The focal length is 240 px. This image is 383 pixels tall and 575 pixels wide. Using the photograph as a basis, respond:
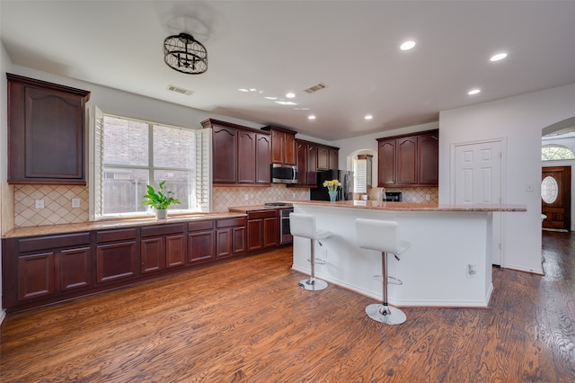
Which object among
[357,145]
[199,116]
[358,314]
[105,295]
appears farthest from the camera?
[357,145]

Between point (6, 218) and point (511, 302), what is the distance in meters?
5.57

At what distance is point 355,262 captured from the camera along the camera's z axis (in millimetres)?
2945

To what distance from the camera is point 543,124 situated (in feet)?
11.2

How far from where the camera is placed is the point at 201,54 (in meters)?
2.46

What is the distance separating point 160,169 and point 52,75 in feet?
5.54

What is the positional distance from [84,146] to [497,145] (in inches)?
235

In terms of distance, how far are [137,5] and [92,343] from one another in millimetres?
2785

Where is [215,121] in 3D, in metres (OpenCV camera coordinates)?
(-1.28, -1.23, 4.16)

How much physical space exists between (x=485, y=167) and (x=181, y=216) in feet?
16.8

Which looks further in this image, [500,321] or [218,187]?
[218,187]

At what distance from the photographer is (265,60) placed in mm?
2656

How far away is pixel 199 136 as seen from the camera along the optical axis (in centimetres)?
428

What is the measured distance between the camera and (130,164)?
12.0 ft

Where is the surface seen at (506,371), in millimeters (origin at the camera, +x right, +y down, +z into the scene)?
(1527, 1258, 1643)

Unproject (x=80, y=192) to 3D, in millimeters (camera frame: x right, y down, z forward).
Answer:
(-2806, 18, 3188)

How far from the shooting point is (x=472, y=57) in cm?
252

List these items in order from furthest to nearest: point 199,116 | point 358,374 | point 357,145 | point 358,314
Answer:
1. point 357,145
2. point 199,116
3. point 358,314
4. point 358,374

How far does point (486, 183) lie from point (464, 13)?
3015 millimetres

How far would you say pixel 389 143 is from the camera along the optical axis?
5383mm

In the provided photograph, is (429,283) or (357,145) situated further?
(357,145)

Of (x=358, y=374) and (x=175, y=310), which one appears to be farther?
(x=175, y=310)

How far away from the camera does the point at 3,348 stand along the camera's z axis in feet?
6.22
